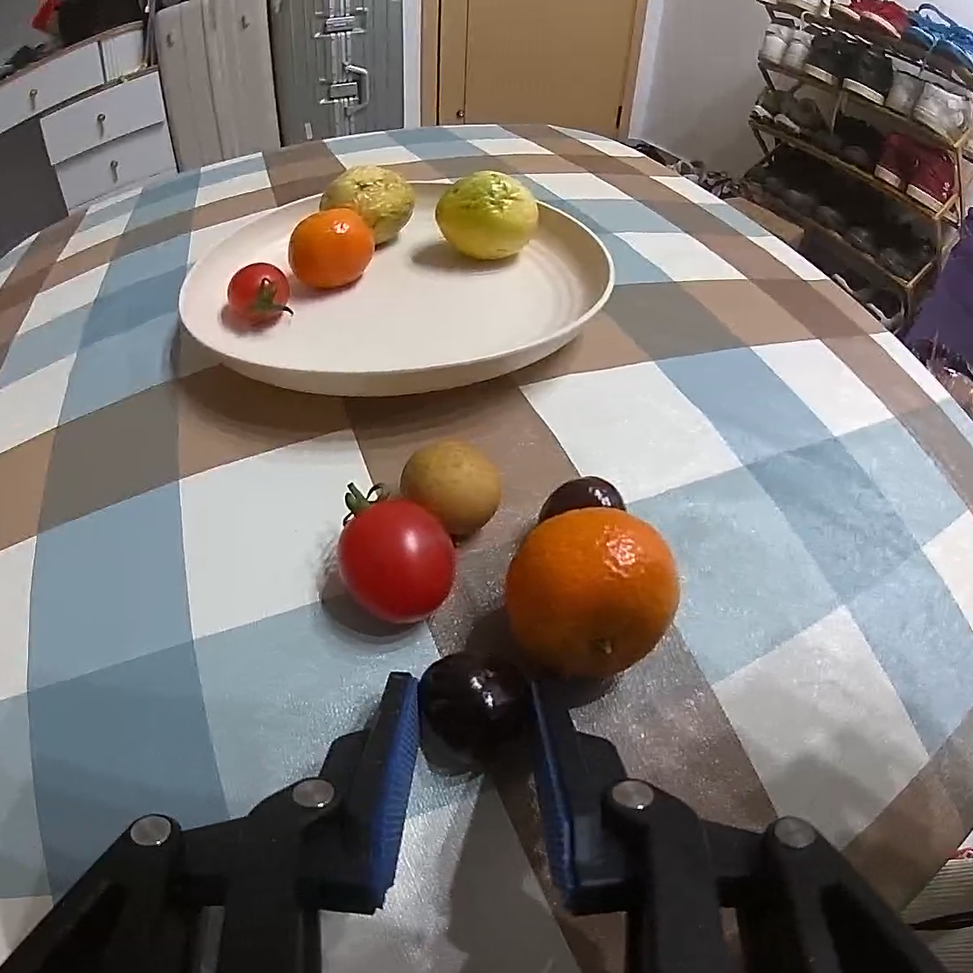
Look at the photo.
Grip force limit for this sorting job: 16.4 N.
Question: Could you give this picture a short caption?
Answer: Robot gripper at a checkered dining table

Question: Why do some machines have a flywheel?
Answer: A flywheel stores rotational energy and helps keep the machine's speed steady.

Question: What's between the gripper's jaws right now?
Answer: A small, dark, shiny round fruit

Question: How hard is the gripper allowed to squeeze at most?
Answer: 16.4 N

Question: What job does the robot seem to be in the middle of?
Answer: It seems to be picking up pieces of fruit from the table, perhaps to put them on the plate.

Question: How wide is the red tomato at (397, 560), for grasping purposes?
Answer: About 3.3 cm

